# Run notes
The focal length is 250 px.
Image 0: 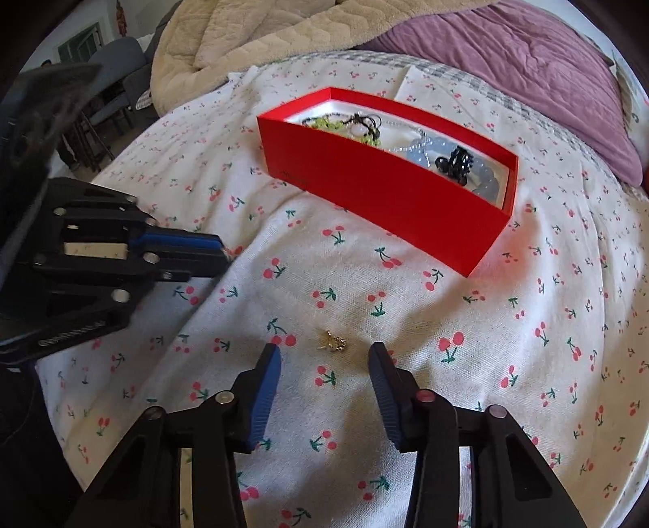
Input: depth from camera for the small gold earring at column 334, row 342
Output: About 12.4 centimetres
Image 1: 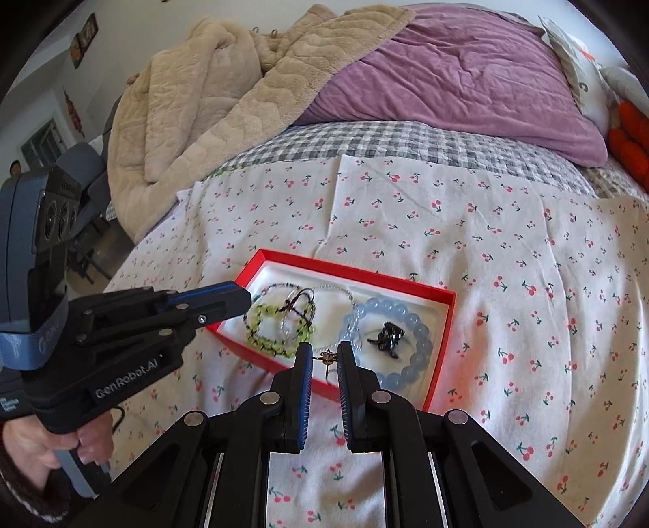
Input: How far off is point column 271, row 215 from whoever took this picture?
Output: About 34.0 centimetres
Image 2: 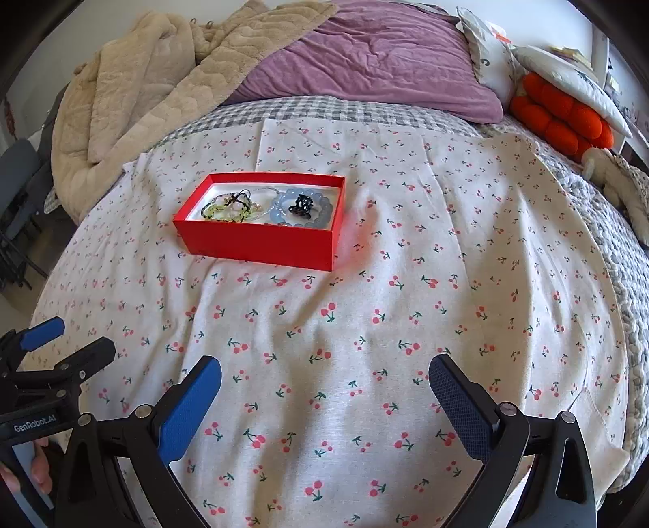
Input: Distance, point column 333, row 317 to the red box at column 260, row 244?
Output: About 10.1 centimetres
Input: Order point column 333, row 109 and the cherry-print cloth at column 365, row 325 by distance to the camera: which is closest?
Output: The cherry-print cloth at column 365, row 325
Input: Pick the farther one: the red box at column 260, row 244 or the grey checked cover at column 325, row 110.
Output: The grey checked cover
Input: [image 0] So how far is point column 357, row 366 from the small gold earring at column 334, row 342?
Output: About 1.7 centimetres
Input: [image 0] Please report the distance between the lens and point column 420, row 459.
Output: About 5.4 centimetres
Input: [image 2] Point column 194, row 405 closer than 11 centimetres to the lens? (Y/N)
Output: Y
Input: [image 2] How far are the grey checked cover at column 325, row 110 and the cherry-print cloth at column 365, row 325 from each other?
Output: About 43.7 centimetres
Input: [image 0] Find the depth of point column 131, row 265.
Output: About 8.8 centimetres
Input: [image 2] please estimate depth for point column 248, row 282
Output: About 24.2 centimetres
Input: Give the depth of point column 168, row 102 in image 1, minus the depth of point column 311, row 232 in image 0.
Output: 29.7 centimetres
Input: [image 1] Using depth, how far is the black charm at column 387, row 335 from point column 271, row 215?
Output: About 25.3 centimetres
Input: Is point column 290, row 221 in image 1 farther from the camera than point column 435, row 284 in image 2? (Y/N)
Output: Y
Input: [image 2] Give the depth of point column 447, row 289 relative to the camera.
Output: About 23.3 centimetres
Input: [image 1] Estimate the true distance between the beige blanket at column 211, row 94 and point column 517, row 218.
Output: About 82.5 centimetres
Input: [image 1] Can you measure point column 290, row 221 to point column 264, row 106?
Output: About 39.0 centimetres
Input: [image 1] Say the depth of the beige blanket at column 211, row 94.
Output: About 53.5 centimetres
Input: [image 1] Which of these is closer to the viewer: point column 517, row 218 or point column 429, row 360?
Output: Point column 429, row 360
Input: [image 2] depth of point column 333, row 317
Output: About 21.7 centimetres
